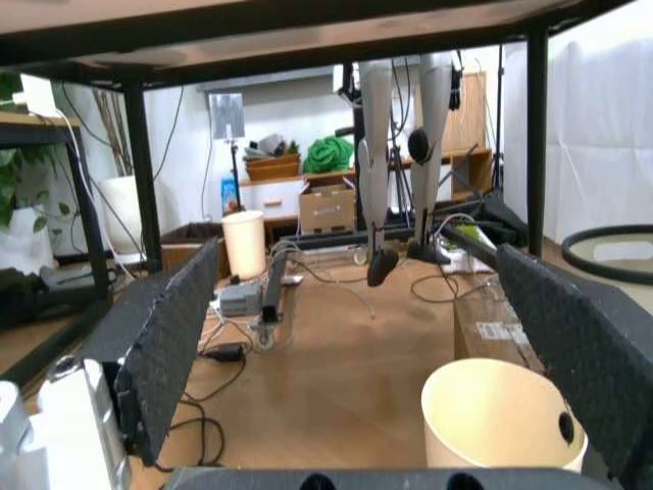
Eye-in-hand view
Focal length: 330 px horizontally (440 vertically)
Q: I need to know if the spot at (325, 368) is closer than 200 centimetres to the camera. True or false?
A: true
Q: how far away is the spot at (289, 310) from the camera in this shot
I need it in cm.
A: 153.8 centimetres
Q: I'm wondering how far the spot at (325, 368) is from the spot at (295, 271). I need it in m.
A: 0.849 metres
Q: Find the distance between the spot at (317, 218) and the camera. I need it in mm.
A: 2145 millimetres
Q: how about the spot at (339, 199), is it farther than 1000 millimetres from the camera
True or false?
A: true
